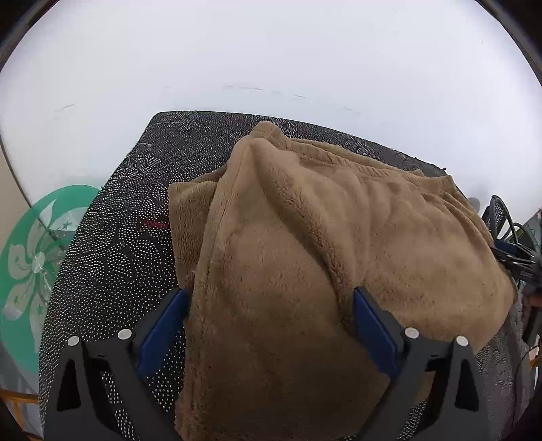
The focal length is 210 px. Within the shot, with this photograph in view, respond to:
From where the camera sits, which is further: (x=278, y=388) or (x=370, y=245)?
(x=370, y=245)

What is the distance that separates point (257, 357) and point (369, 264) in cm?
9.8

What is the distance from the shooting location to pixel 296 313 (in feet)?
0.355

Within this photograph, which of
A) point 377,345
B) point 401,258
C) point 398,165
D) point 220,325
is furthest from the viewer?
point 398,165

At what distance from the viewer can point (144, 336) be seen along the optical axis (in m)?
0.066

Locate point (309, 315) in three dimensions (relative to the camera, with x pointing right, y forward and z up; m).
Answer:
(0.024, 0.109, -0.047)

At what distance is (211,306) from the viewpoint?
0.345ft

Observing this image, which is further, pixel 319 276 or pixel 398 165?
pixel 398 165

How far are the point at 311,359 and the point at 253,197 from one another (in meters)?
0.107

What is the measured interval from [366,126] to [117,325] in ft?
1.719

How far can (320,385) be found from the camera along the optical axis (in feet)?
0.301

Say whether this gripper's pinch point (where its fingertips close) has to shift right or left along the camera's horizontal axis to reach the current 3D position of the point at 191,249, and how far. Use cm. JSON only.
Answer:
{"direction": "left", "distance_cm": 5.2}

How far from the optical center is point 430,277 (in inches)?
5.21

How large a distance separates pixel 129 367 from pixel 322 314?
100 millimetres

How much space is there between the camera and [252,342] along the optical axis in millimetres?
102

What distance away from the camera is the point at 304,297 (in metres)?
0.112

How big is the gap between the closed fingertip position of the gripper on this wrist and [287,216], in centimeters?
4.7

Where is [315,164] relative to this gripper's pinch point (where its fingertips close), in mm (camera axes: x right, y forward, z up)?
(50, 72, 103)

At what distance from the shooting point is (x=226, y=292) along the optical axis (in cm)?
11.0

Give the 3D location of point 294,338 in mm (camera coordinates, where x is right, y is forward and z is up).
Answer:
(15, 104, -59)

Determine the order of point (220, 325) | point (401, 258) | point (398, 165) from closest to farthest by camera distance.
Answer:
point (220, 325)
point (401, 258)
point (398, 165)

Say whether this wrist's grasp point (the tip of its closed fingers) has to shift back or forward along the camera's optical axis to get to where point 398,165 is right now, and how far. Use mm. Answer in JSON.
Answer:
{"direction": "forward", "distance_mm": 171}

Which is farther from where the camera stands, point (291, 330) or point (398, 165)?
point (398, 165)

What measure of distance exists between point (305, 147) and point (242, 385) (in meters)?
0.219

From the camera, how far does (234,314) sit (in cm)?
10.7

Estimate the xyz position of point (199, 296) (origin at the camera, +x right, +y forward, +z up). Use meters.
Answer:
(-0.036, 0.105, -0.035)

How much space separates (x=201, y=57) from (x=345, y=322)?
0.432 meters
